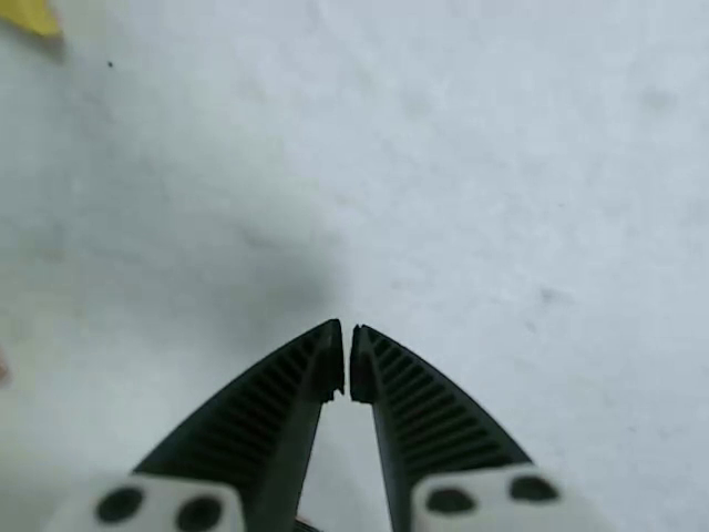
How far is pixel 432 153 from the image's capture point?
0.405 ft

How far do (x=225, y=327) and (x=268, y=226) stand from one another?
3.5cm

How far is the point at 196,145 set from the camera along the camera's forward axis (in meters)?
0.126

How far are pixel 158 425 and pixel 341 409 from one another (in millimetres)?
61

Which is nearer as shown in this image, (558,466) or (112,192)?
(112,192)

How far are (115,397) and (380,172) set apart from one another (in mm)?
112

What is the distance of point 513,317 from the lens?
0.464ft

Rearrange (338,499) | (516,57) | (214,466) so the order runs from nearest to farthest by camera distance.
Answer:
(214,466), (516,57), (338,499)

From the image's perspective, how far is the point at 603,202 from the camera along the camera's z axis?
0.126m

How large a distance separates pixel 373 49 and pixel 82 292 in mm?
106

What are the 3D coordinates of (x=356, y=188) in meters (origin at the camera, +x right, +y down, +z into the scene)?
(-0.002, -0.020, 0.128)

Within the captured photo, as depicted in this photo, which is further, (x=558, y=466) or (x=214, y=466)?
(x=558, y=466)

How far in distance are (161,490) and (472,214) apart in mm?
92

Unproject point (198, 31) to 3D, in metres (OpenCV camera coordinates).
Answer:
(-0.038, -0.054, 0.115)

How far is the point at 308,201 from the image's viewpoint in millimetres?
130

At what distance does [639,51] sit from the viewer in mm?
112

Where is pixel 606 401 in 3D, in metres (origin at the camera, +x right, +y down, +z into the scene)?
(0.073, 0.041, 0.152)

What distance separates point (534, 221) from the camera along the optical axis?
129 mm

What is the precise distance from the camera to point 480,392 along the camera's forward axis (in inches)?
6.02

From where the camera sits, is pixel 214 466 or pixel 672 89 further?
pixel 672 89

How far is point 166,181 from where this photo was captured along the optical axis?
0.130 meters

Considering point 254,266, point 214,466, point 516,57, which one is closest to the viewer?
point 214,466

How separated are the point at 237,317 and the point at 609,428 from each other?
11.9 cm
